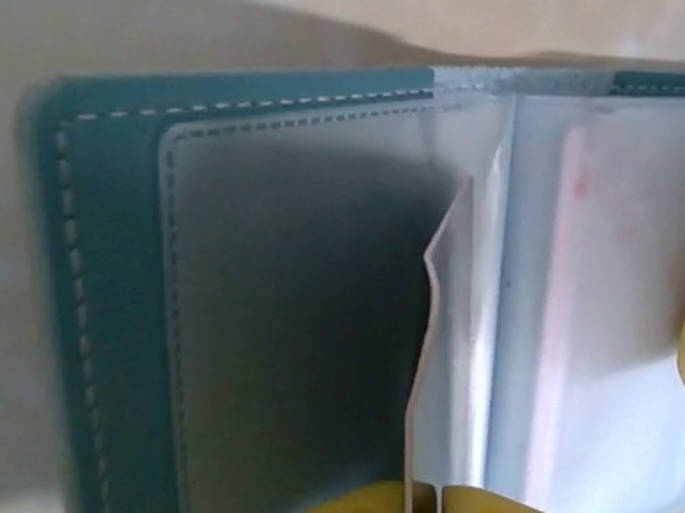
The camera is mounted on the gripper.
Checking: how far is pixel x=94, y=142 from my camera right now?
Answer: 9 cm
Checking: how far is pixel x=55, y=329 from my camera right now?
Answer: 10 cm
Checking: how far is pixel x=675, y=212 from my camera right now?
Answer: 13 cm
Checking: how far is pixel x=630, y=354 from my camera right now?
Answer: 13 cm
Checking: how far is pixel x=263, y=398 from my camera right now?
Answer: 11 cm
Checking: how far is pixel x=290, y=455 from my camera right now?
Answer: 11 cm
